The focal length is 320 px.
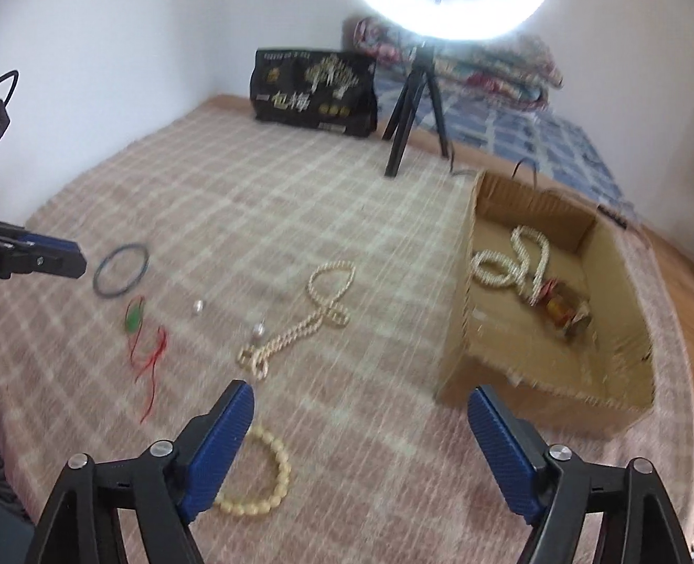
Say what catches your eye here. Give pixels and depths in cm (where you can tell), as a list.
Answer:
- box [456, 351]: 18.2 cm
- pearl strand [509, 267]

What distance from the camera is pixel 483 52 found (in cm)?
81.4

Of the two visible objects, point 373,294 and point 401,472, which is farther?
point 373,294

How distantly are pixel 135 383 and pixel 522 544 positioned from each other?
0.958 ft

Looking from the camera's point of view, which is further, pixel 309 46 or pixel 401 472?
pixel 309 46

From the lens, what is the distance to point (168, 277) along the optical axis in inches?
10.52

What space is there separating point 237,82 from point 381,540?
89.3cm

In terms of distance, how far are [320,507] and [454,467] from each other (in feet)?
0.286

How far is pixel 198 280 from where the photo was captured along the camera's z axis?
26.8 centimetres

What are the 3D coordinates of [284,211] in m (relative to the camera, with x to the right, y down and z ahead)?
(-0.068, -0.078, 0.345)

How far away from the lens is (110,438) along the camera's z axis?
0.536 feet

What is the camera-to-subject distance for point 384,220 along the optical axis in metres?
0.344

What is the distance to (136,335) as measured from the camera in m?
0.224

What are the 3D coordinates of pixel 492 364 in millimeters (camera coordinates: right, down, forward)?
(77, 43, 155)

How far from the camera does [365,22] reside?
877mm

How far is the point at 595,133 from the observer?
43.36 inches

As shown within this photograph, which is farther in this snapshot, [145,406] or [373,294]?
[373,294]

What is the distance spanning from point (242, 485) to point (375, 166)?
1.348ft
